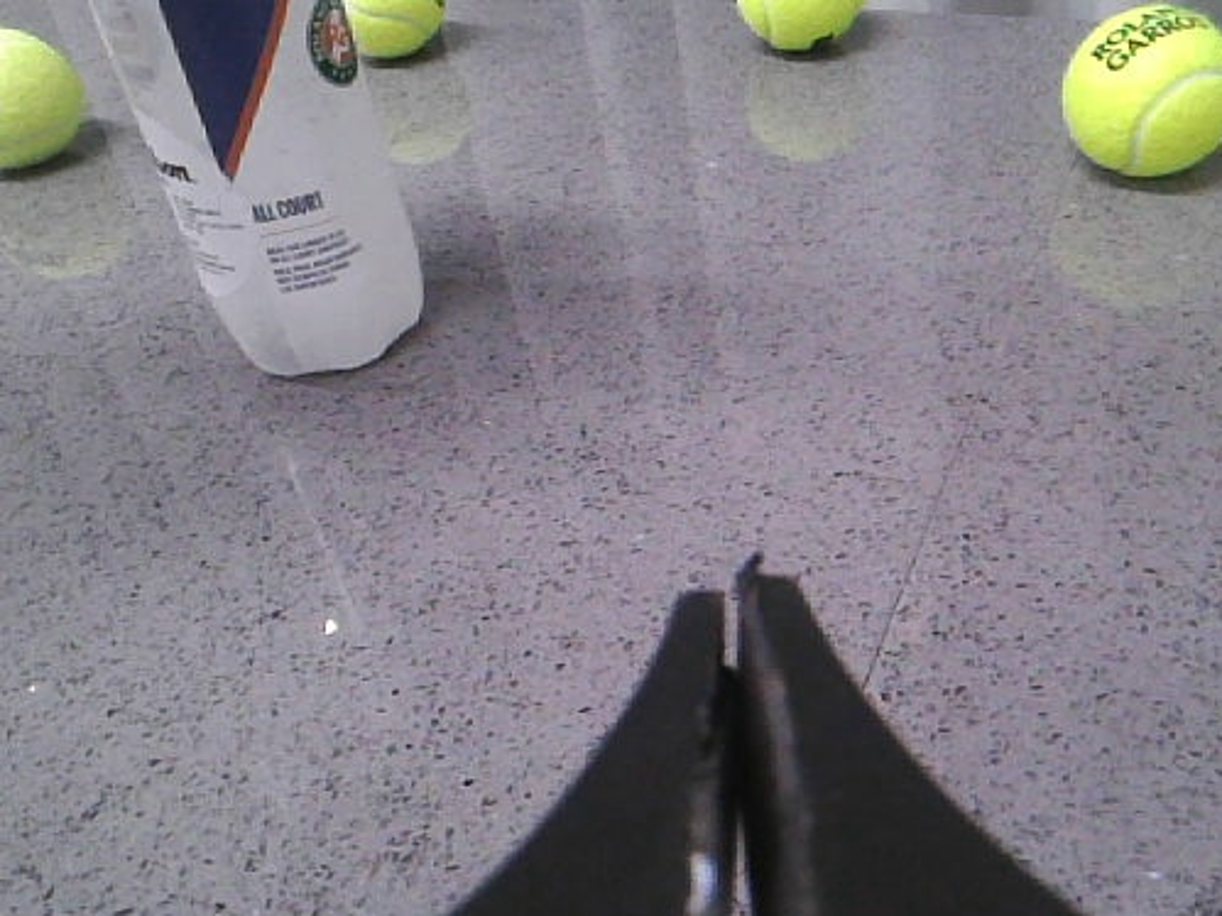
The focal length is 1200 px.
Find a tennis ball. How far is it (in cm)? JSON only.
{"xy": [1152, 84], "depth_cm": 43.8}
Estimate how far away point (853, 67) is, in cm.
60.1
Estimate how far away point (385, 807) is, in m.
0.275
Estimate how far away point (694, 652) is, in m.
0.099
